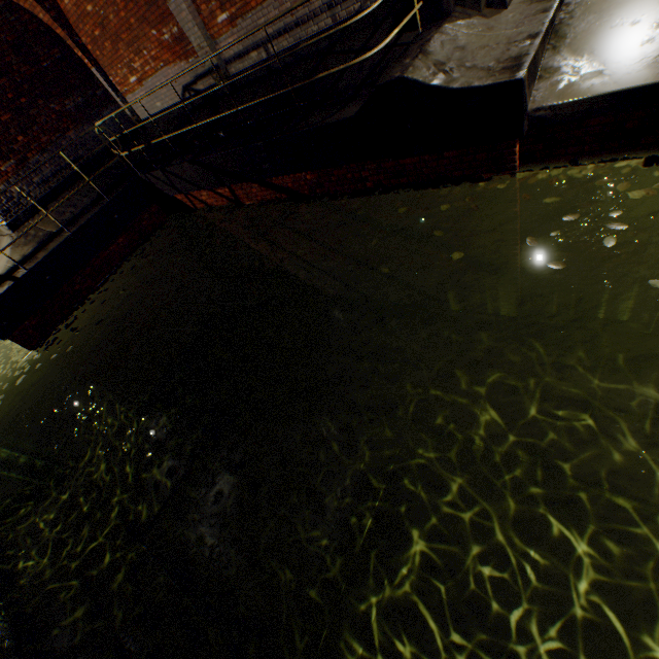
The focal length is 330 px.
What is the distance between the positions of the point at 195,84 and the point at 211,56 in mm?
4283

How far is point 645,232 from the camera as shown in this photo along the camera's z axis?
14.3 feet

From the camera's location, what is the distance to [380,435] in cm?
717

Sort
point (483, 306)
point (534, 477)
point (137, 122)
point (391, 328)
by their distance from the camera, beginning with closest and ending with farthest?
1. point (534, 477)
2. point (483, 306)
3. point (391, 328)
4. point (137, 122)

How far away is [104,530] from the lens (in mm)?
8516

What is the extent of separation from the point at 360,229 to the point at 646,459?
597 centimetres

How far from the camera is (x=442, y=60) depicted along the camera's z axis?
416 cm

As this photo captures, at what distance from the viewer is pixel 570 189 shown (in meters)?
4.36

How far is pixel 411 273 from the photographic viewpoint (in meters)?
6.88

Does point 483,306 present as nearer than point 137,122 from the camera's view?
Yes

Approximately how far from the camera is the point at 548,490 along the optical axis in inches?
212

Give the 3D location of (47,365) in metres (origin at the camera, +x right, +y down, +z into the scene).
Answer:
(-13.08, 1.65, 15.30)

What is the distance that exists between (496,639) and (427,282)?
5862mm

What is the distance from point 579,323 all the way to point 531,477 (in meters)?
2.81

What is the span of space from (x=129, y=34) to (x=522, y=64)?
9.45 meters

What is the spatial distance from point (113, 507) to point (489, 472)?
31.1 ft

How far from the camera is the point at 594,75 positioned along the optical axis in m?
3.56

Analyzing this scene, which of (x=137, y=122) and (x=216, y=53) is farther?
(x=137, y=122)

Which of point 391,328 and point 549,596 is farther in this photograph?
point 391,328

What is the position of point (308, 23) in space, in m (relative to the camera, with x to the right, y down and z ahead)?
(-0.39, -5.66, 6.09)

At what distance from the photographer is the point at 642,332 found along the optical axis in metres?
5.36

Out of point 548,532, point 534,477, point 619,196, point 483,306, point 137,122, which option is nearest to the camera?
point 619,196

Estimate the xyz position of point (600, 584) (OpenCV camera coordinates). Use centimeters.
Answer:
(383, 360, 465)
